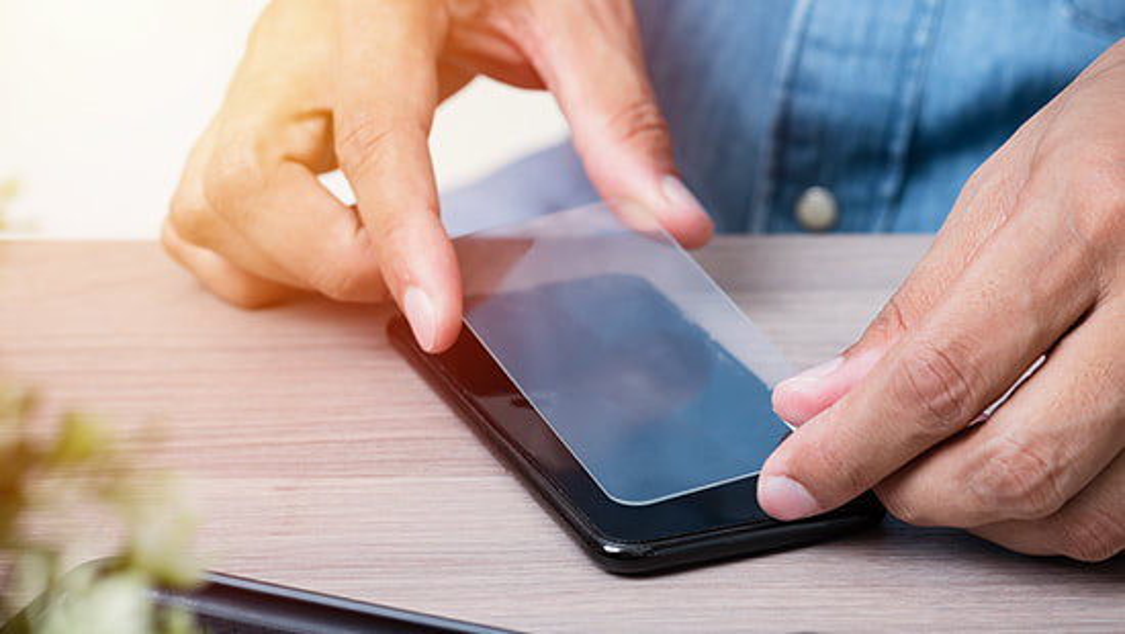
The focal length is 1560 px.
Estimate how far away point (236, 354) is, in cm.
45.1
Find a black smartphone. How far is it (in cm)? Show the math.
Location: (631, 358)
Endpoints: (393, 318), (790, 547)
Size in the image = sqrt((790 - 393)^2 + (547 - 318)^2) = 458 px
Actual size: about 11.2 cm
Depth = focal length * actual size / size in the image = 1560 * 11.2 / 458 = 38.1 cm
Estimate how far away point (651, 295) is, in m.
0.44
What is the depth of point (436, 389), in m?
0.42
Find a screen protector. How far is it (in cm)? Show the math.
Location: (626, 352)
Endpoints: (471, 234), (757, 467)
Size in the image = sqrt((757 - 471)^2 + (467 - 234)^2) = 369 px
Actual size: about 9.8 cm
Depth = focal length * actual size / size in the image = 1560 * 9.8 / 369 = 41.4 cm
